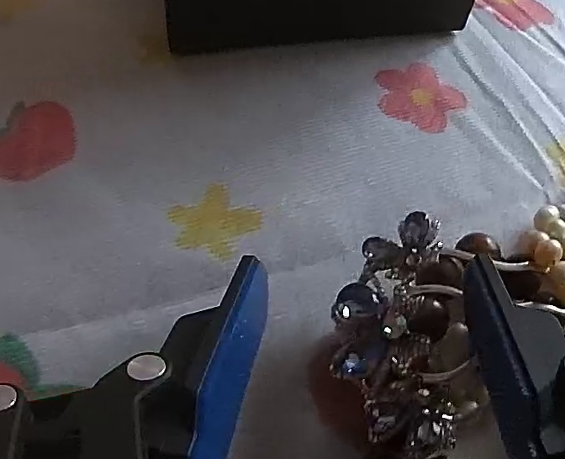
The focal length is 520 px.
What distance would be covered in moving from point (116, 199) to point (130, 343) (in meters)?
0.045

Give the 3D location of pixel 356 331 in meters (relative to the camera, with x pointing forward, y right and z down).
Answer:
(0.121, 0.017, 0.025)

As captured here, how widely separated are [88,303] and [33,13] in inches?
5.39

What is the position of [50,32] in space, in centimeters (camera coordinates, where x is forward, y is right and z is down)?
(18.8, -10.0, -7.6)

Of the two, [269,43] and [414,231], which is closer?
[414,231]

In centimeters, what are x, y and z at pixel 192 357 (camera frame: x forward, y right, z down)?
(8.9, -1.6, 2.3)

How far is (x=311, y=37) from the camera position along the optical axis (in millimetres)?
188

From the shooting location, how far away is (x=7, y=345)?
0.128 meters

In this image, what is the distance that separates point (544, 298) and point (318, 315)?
0.062 m

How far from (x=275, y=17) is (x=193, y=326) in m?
0.121

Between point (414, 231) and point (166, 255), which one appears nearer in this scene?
point (414, 231)

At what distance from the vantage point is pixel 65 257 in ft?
0.467

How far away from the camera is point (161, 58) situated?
0.184 metres

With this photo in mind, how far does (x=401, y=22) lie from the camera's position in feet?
0.624

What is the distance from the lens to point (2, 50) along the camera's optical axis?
0.181 m

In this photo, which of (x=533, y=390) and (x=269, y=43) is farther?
(x=269, y=43)

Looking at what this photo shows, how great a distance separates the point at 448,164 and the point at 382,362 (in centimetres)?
8.1

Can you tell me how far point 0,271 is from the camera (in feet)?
0.453

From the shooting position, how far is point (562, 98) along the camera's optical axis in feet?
0.616

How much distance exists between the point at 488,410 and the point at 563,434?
0.063m

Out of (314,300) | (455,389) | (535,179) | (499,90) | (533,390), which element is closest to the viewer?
(533,390)

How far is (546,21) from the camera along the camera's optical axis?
0.216 metres

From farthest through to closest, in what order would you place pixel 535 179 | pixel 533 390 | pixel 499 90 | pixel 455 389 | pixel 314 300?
pixel 499 90 > pixel 535 179 > pixel 314 300 > pixel 455 389 > pixel 533 390
